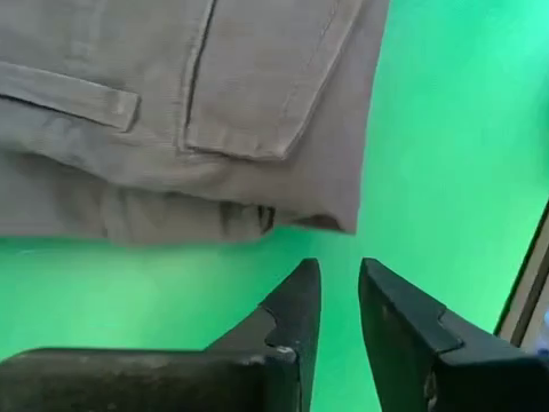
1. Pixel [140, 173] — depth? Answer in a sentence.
Relative to the camera, pixel [140, 173] sits at a depth of 13.1 cm.
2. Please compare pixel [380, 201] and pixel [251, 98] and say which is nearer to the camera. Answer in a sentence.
Between pixel [380, 201] and pixel [251, 98], the one more in the foreground is pixel [251, 98].
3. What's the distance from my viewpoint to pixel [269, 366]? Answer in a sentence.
The depth of pixel [269, 366] is 3.4 cm.
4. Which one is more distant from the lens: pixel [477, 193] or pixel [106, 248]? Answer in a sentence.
For pixel [477, 193] versus pixel [106, 248], the deeper object is pixel [477, 193].
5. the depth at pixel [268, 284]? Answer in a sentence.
The camera is separated from pixel [268, 284] by 17.7 cm.
